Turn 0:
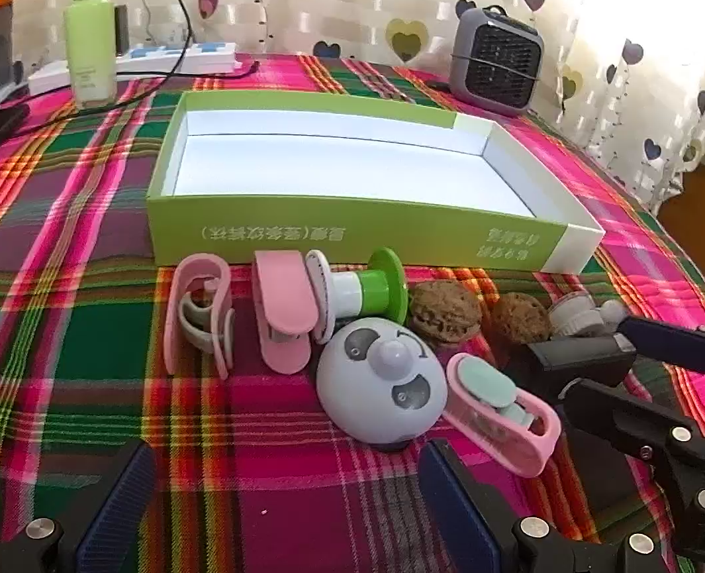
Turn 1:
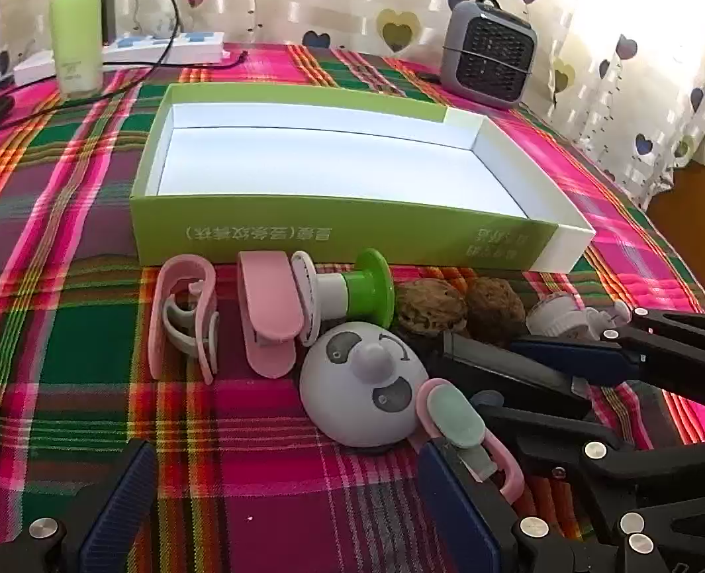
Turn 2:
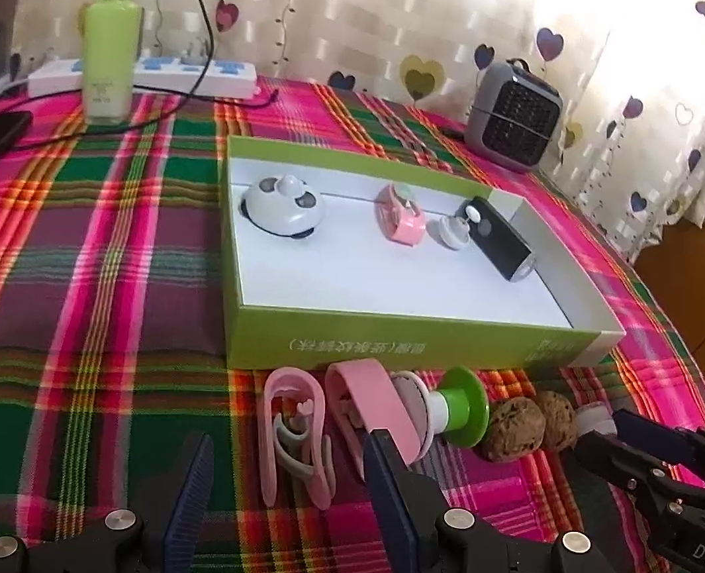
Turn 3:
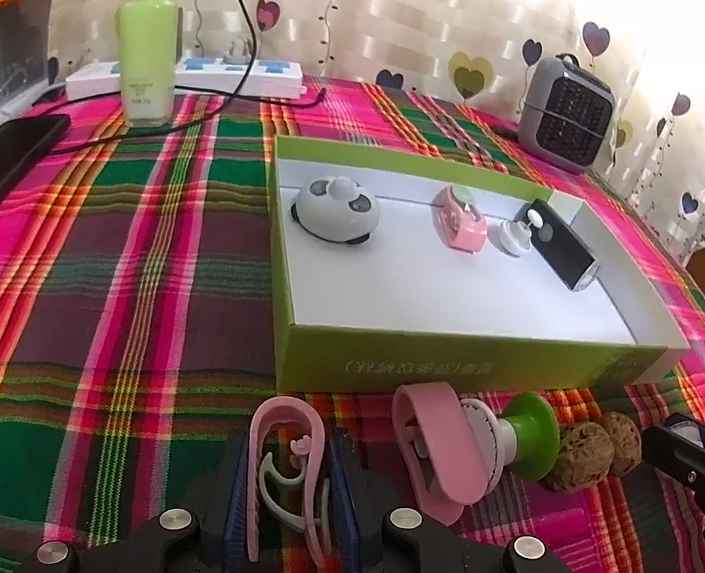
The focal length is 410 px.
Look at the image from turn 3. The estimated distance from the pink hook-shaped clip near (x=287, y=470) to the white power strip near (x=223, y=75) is 14.6 inches.
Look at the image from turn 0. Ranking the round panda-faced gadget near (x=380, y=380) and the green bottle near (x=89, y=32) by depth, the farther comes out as the green bottle.
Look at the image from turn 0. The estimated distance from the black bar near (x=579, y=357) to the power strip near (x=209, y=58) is 17.3 inches.
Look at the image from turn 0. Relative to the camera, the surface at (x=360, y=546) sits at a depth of 4.0 inches.
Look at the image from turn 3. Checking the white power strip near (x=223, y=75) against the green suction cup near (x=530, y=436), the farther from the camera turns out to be the white power strip.
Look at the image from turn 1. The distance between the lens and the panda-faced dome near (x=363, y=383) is 4.8 inches.
